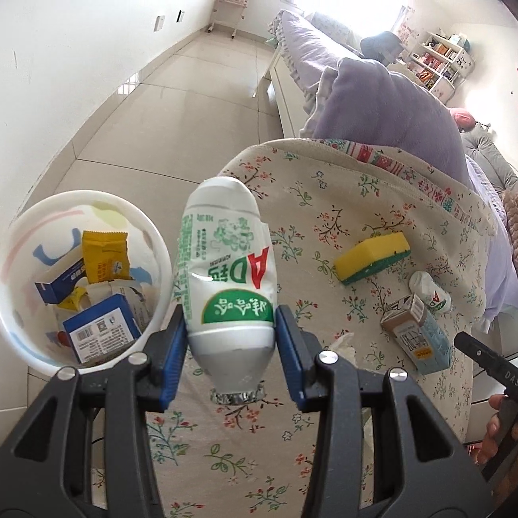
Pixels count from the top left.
The breadth of the white AD milk bottle located at (226, 271) is about 4.7 centimeters.
Between the white AD milk bottle located at (226, 271) and the carton located at (417, 339), the lens is nearest to the white AD milk bottle.
